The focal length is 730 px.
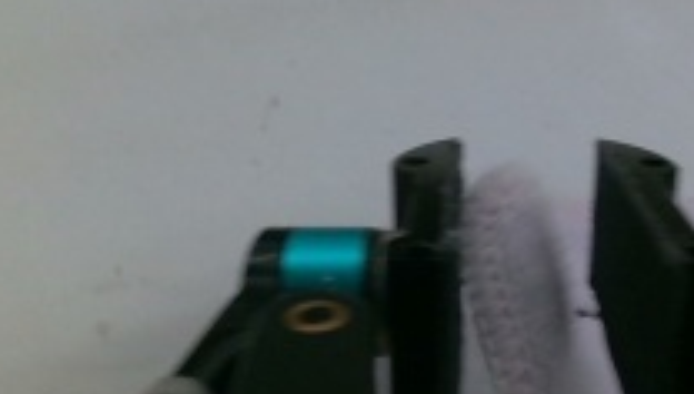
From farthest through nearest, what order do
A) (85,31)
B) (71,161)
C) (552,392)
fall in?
(85,31)
(71,161)
(552,392)

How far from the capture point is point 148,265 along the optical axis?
6.04 inches

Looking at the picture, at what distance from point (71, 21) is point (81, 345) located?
85mm

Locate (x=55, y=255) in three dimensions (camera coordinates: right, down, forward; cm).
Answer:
(-5.7, 1.1, 15.4)

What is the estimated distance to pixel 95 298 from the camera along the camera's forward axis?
0.491ft

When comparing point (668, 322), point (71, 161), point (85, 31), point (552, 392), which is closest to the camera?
point (668, 322)

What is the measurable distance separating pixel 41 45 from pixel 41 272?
0.061 metres

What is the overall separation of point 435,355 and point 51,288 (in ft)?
0.316

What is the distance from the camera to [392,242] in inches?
3.20

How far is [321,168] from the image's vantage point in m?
0.167

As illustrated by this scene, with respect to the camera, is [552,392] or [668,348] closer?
[668,348]

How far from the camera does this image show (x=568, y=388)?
115mm

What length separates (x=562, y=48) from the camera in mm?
190

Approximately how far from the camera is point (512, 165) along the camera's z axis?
161mm

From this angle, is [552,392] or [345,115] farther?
[345,115]

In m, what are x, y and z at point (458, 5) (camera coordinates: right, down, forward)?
(0.031, -0.053, 0.198)

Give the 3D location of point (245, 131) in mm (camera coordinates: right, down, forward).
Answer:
(-23, -15, 172)

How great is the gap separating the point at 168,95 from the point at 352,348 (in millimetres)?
124

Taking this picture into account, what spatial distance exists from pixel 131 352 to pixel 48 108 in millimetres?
63

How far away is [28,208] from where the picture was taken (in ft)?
0.524

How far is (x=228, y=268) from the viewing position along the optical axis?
0.503 feet

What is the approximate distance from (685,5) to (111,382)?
0.181 m

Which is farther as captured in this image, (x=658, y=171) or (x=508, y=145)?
(x=508, y=145)
